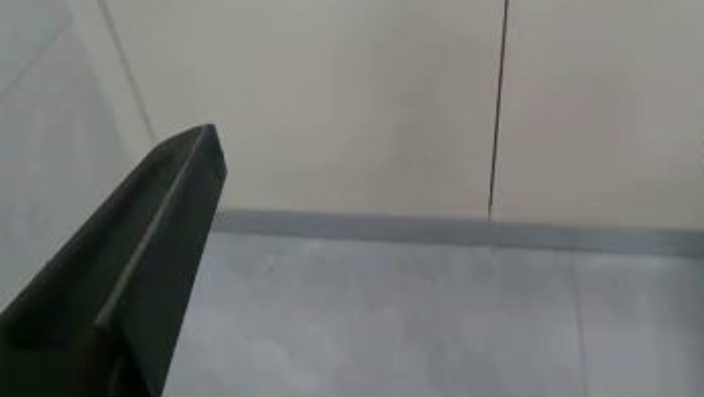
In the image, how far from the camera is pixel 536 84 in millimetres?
700

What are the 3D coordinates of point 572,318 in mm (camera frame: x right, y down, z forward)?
(303, 165, 891)

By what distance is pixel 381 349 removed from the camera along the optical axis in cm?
89.6

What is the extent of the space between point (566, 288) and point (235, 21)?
1.877 ft

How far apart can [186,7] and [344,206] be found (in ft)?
1.068

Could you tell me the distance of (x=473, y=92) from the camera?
72.1 cm

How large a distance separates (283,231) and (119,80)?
346 mm

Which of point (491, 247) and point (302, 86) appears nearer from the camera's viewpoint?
point (302, 86)

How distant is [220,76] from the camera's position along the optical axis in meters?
0.761

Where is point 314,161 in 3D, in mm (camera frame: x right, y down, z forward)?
(-45, -46, 840)

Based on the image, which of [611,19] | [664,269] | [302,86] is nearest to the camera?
[611,19]

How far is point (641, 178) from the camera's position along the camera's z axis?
0.778m

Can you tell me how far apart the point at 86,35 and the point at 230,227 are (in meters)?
0.376

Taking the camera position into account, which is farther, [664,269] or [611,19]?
[664,269]

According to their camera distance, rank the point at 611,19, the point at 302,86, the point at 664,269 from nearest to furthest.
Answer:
the point at 611,19, the point at 302,86, the point at 664,269

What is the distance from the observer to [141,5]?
2.327 ft

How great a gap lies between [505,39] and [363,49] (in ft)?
0.492

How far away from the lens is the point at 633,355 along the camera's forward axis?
2.767 ft

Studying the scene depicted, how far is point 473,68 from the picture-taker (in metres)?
0.698

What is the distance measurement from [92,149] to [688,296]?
79.4 centimetres

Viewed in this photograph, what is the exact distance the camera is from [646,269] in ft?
3.036

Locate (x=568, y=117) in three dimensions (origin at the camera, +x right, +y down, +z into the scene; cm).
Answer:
(24.4, -9.1, 72.6)

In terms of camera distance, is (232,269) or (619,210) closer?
(619,210)
